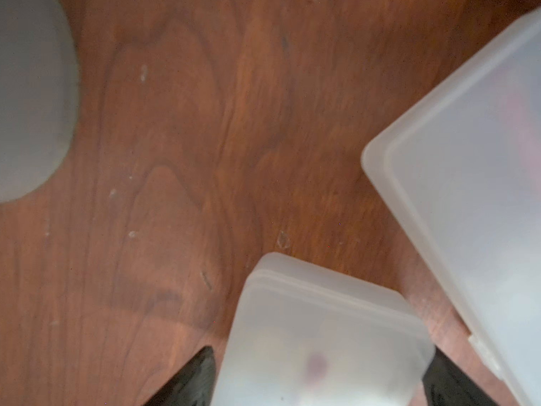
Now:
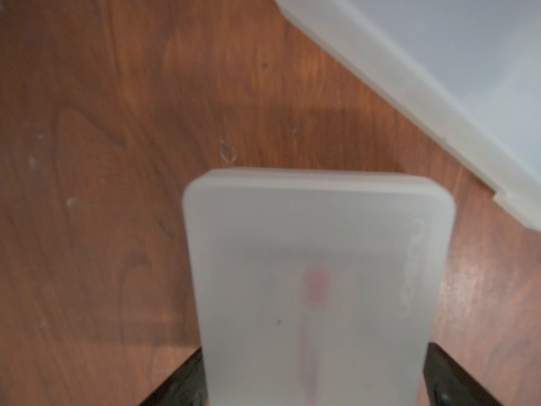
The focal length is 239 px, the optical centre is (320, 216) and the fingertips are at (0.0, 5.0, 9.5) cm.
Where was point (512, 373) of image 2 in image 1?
out of view
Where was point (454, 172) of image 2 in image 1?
[446, 307]
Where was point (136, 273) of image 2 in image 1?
[165, 305]
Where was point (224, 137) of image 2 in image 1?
[284, 229]
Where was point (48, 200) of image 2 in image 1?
[112, 225]
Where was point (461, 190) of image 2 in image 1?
[447, 322]
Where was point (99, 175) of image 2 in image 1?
[168, 222]
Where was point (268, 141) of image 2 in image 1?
[318, 243]
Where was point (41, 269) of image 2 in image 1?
[76, 277]
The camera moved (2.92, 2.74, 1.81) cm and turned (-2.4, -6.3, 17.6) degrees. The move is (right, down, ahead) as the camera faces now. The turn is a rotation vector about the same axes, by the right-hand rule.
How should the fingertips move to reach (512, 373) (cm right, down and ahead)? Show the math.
Same point in image 1: out of view, so can't triangulate
Depth by eye ≈ 11.0 cm
Right of the camera ≈ 8.9 cm
Down from the camera ≈ 6.8 cm
Offset = (right, down, depth) − fingertips = (8.9, 6.8, 11.0) − (0.0, 5.0, 9.5) = (8.9, 1.8, 1.5) cm
Between the fingers? no
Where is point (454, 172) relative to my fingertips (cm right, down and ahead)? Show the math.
Same point in image 1: (446, 307)
Lens distortion: small, but non-square pixels can throw off triangulation
Depth by eye ≈ 8.0 cm
Right of the camera = (x − centre x) × depth / focal length = (454 − 320) × 8.0 / 239 = 4.5 cm
Down from the camera = (y − centre y) × depth / focal length = (172 − 216) × 8.0 / 239 = -1.5 cm
Offset = (right, down, depth) − fingertips = (4.5, -1.5, 8.0) − (0.0, 5.0, 9.5) = (4.5, -6.5, -1.5) cm
Between the fingers? no
